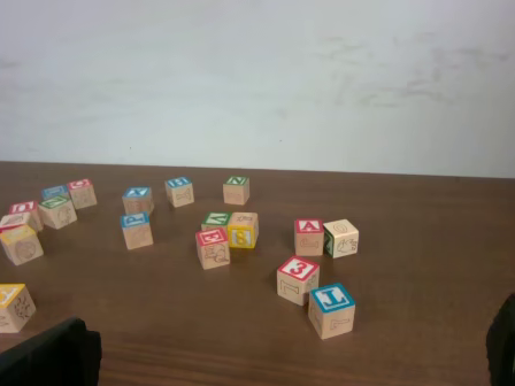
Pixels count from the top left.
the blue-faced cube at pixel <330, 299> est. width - 4.0 cm.
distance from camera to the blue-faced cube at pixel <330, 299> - 31.5 cm.
